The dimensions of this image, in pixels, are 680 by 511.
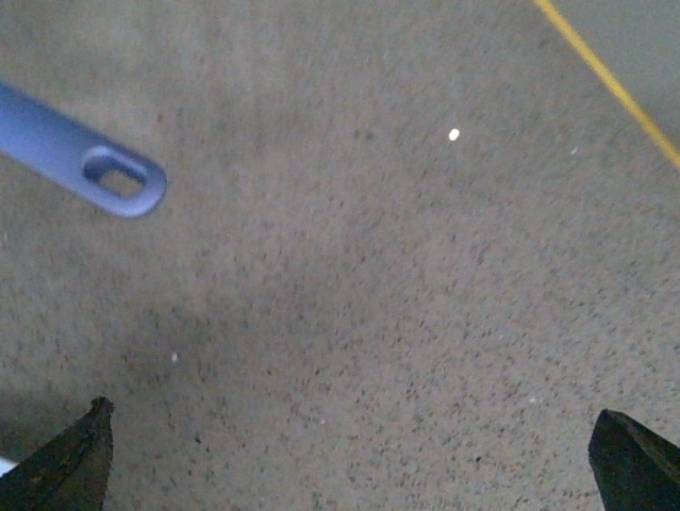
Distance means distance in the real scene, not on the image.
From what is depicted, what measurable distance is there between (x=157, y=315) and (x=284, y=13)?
0.803 ft

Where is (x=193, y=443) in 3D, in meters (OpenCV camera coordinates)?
(-0.074, 0.095, 0.281)

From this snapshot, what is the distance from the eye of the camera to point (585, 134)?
1.322 ft

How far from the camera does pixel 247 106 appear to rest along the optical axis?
383 mm

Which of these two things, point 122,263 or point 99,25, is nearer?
point 122,263

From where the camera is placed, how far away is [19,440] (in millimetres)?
270

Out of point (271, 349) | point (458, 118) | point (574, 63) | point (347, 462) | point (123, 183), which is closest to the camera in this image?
point (123, 183)

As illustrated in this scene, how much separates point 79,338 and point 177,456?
0.276 feet

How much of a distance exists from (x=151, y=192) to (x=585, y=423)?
25.2cm

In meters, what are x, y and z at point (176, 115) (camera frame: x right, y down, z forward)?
(-0.106, -0.090, 0.373)

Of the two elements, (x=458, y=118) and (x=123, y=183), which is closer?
(x=123, y=183)

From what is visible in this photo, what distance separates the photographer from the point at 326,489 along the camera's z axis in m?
0.280

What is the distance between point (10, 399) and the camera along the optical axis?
0.279 meters

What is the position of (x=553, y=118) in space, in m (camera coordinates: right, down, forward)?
(0.143, -0.092, 0.406)

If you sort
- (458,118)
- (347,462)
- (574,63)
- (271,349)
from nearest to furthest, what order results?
(347,462)
(271,349)
(458,118)
(574,63)

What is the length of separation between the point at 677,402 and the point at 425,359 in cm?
14.3

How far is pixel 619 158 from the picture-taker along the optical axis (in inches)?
15.62

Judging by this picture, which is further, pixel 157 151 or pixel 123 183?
pixel 157 151

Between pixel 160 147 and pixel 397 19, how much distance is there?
0.656ft

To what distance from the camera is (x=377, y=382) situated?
0.308m

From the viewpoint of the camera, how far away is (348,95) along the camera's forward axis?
1.303ft

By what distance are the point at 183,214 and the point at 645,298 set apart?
279mm

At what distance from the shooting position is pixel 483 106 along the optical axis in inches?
15.90
